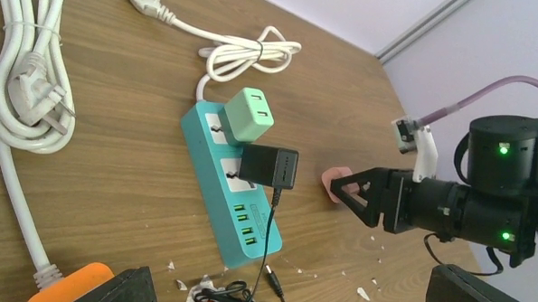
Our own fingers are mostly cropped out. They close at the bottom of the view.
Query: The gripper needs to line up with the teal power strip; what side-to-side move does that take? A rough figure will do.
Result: About 5 cm left.
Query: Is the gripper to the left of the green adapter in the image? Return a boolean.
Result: False
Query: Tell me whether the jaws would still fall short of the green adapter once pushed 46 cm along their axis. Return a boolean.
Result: False
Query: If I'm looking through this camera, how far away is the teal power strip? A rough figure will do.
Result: Approximately 32 cm.
